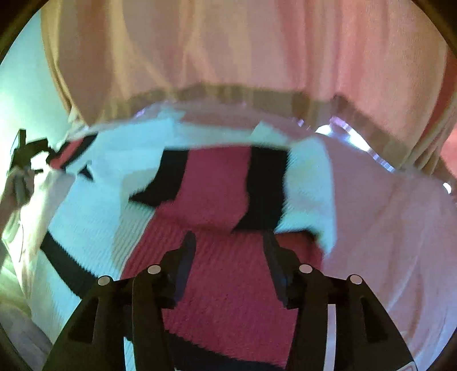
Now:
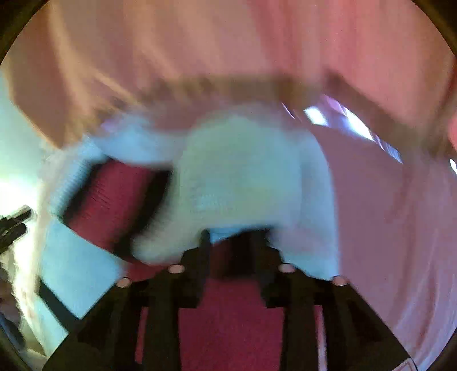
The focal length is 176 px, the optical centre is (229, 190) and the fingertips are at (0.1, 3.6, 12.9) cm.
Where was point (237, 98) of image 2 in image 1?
[262, 108]
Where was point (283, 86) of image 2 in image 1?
[300, 102]
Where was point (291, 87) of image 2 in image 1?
[307, 106]
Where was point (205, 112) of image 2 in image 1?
[232, 115]
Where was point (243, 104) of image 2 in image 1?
[267, 114]
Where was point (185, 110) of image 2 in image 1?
[214, 111]
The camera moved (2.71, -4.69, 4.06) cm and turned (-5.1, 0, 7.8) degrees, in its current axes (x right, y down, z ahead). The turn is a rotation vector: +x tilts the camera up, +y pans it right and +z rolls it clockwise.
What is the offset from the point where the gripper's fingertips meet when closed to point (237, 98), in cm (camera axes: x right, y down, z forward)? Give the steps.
Match in image 1: (262, 108)
Lens distortion: noticeable, but triangulation still works here
With the camera's turn undone = (262, 108) rotated by (5.1, 0, -7.8) degrees = (251, 84)
Parallax in x = 251 − 237 = 14 px
Pixels from centre = 251 − 229 = 22 px
Depth = (focal length × move right − pixels from centre × move ahead) ÷ parallax = (176 × 2.71 − 22 × 4.06) ÷ 14 = (476.96 − 89.32) ÷ 14 = 387.64 ÷ 14 = 27.7 cm
Right of the camera ≈ 1.4 cm
Down from the camera ≈ -16.1 cm
From the fingertips = (right, down, depth) − fingertips = (1.4, -16.1, 27.7) − (0.1, 3.6, 12.9) = (1.3, -19.7, 14.8) cm
Between the fingers? no
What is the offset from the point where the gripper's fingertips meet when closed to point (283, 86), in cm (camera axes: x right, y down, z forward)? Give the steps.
Match in image 1: (300, 102)
Lens distortion: too large to triangulate
Estimated depth ≈ 23.5 cm
Right of the camera ≈ 8.6 cm
Down from the camera ≈ -16.6 cm
From the fingertips = (right, down, depth) − fingertips = (8.6, -16.6, 23.5) − (0.1, 3.6, 12.9) = (8.5, -20.2, 10.6) cm
Between the fingers? no
